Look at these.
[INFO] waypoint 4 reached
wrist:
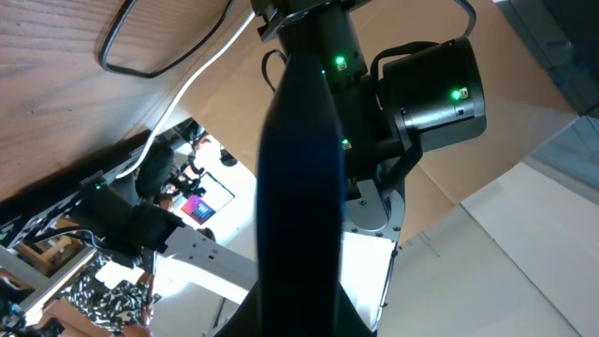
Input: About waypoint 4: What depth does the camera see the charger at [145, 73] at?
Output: approximately 0.35 m
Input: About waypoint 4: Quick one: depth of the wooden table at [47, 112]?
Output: approximately 0.25 m
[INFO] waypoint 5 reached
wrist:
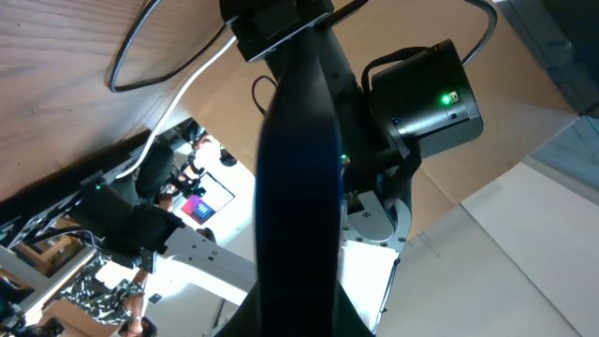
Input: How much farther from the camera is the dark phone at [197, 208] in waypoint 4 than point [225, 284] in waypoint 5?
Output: 2.80 m
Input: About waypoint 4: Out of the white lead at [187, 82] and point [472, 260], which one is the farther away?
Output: point [472, 260]
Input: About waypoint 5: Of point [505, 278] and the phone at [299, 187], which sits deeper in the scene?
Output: point [505, 278]
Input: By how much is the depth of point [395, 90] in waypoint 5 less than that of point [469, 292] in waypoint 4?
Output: 2.58 m
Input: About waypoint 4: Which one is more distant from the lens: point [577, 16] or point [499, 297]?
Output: point [499, 297]
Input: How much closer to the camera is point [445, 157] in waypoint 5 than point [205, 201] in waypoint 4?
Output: 2.25 m
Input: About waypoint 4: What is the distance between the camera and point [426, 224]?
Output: approximately 1.03 m
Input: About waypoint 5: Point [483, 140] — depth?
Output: approximately 0.91 m
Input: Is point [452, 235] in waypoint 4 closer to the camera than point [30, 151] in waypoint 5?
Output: no
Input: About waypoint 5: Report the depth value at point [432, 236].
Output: approximately 3.60 m
